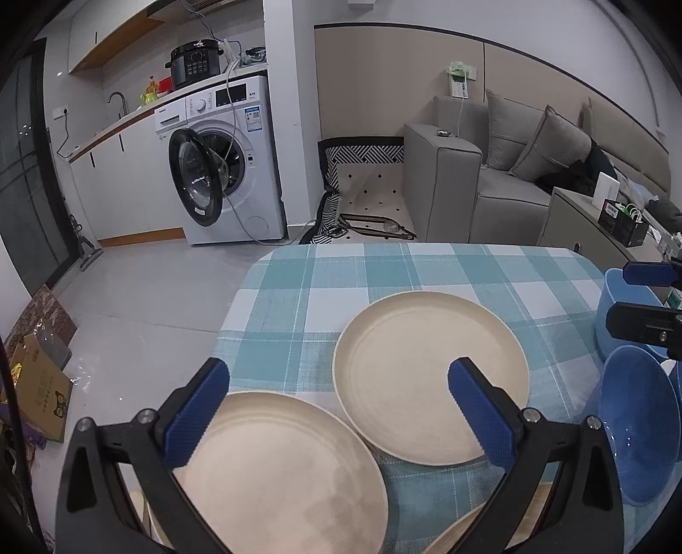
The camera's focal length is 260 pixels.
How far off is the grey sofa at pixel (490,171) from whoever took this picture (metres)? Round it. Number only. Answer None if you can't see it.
1.12
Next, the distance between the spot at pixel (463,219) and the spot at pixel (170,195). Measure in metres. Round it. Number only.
1.56
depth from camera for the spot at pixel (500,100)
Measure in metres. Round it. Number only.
0.94
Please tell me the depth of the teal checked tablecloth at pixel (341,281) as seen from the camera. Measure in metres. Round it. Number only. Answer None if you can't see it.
0.36
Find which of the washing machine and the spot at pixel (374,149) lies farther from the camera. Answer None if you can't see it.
spot at pixel (374,149)
